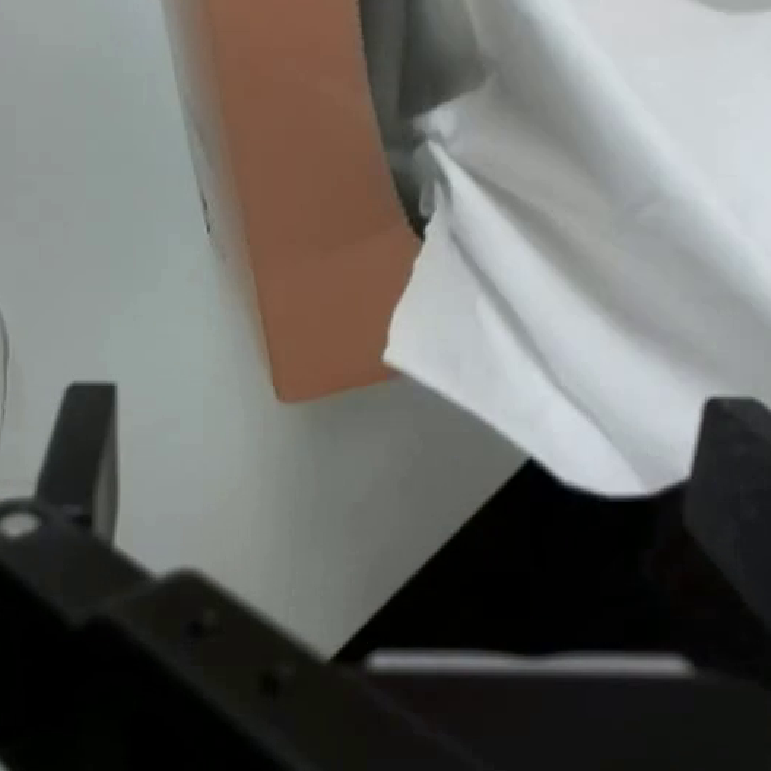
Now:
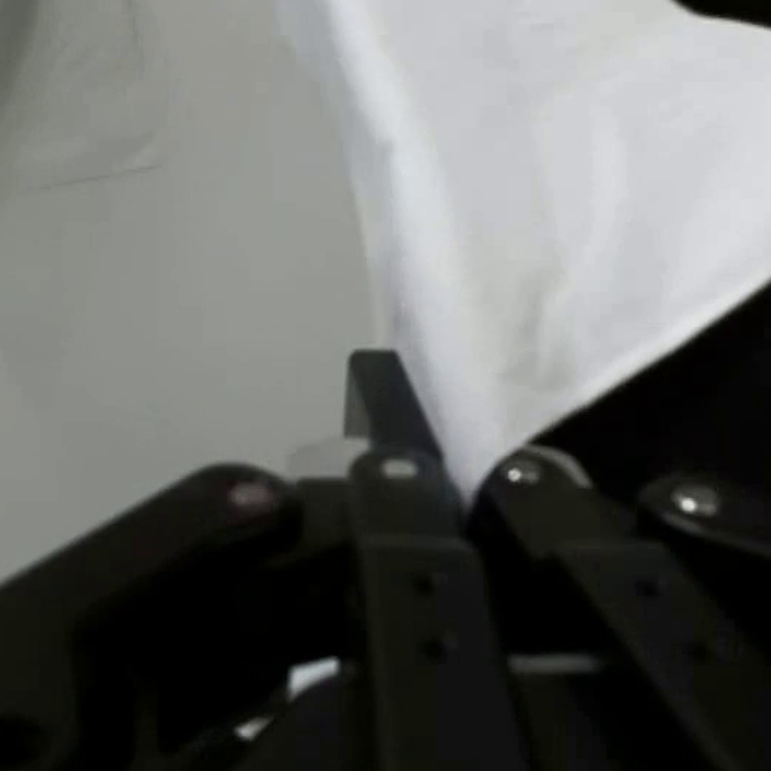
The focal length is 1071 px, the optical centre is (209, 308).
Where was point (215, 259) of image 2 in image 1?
hidden
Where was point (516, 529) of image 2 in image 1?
on the gripper
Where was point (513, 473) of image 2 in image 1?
on the gripper
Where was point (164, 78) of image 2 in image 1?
[20, 457]
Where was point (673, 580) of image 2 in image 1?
on the gripper
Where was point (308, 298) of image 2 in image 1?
hidden
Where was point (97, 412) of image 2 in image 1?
out of view
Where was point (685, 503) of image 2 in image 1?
on the gripper
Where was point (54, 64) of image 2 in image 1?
out of view
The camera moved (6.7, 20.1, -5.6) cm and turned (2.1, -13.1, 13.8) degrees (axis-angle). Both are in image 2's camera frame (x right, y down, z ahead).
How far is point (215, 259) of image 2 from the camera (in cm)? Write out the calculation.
Same point in image 1: hidden, so can't triangulate
Estimated depth ~ 57.3 cm
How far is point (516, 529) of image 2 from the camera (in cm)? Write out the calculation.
Same point in image 1: it moves with the camera, so can't triangulate
Estimated depth ~ 11.6 cm
